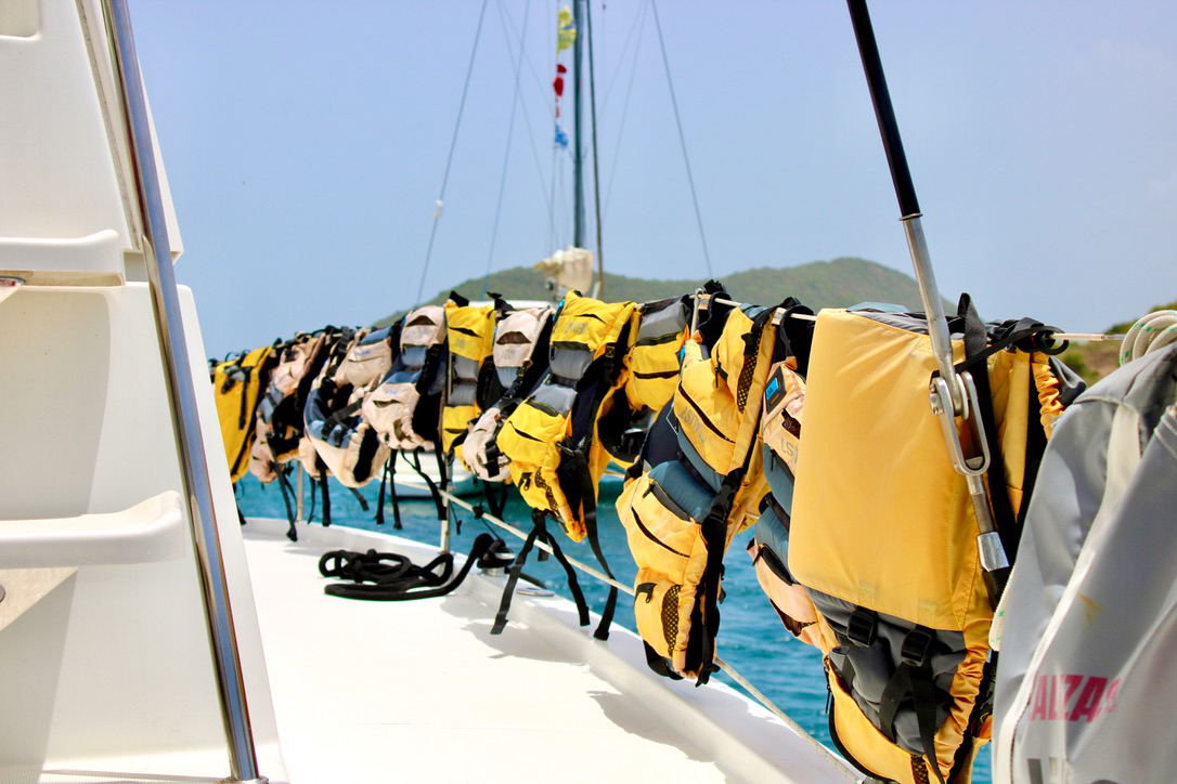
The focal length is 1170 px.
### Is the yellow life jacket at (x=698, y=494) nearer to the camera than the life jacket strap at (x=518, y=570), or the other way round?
The yellow life jacket.

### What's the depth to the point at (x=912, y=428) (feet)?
About 4.0 feet.

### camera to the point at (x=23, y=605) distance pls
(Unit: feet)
About 4.1 feet.

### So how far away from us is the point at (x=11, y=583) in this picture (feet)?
About 4.1 feet.

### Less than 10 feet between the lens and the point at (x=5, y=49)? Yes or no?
Yes.

